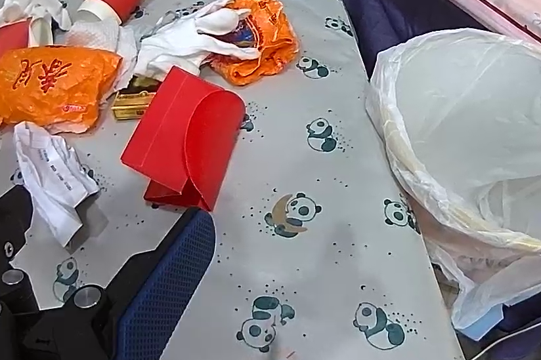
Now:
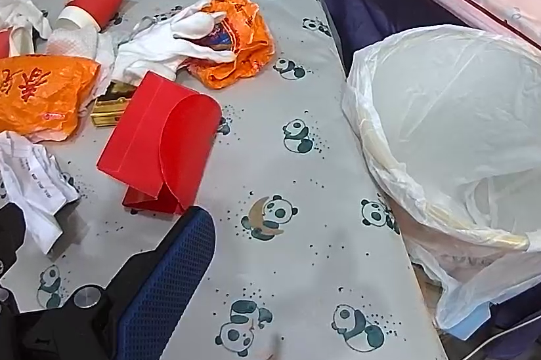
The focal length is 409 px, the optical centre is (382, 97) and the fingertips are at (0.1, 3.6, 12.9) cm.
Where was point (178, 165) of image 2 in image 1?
[201, 161]
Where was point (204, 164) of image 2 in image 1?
[228, 160]
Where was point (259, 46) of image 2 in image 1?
[283, 44]
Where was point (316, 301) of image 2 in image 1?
[339, 299]
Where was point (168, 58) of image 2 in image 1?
[191, 53]
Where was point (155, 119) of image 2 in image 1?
[180, 114]
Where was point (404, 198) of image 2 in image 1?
[427, 199]
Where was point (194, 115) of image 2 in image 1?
[218, 111]
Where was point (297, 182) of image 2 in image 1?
[321, 181]
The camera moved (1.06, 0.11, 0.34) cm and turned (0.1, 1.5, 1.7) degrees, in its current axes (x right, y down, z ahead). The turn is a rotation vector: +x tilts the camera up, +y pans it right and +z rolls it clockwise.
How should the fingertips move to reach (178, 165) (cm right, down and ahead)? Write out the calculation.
Same point in image 1: (201, 161)
Lens distortion: too large to triangulate
Depth: about 24.2 cm
Right of the camera: about -13.4 cm
Down from the camera: about 4.5 cm
Offset = (right, down, depth) - fingertips = (-13.4, 4.5, 24.2) - (0.1, 3.6, 12.9) = (-13.5, 0.9, 11.3) cm
Between the fingers? no
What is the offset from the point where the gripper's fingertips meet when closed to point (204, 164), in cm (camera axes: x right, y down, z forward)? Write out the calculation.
Same point in image 1: (228, 160)
Lens distortion: too large to triangulate
Depth: about 27.1 cm
Right of the camera: about -12.8 cm
Down from the camera: about 4.8 cm
Offset = (right, down, depth) - fingertips = (-12.8, 4.8, 27.1) - (0.1, 3.6, 12.9) = (-12.9, 1.2, 14.2) cm
Between the fingers? no
